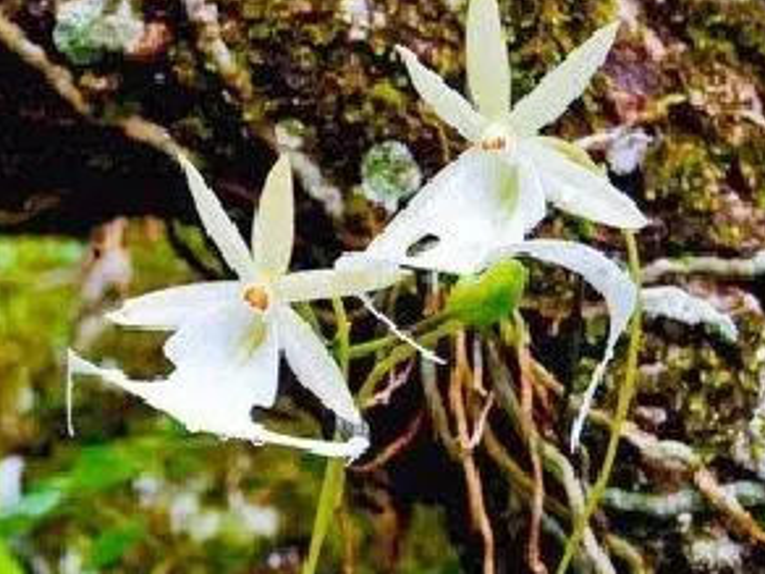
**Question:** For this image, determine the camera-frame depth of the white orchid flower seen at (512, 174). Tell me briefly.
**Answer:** 652 millimetres.

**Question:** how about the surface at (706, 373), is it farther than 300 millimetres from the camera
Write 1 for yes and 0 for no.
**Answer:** 1

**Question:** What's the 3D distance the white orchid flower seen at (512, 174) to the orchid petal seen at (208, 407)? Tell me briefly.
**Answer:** ~85 millimetres

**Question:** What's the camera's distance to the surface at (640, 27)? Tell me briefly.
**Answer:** It's 740 millimetres away.

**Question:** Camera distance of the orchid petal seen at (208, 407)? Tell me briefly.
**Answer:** I'd estimate 643 millimetres.

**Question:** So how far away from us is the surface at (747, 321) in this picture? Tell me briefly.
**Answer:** Roughly 734 millimetres.

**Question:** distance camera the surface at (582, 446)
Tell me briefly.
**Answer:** Looks like 736 millimetres.

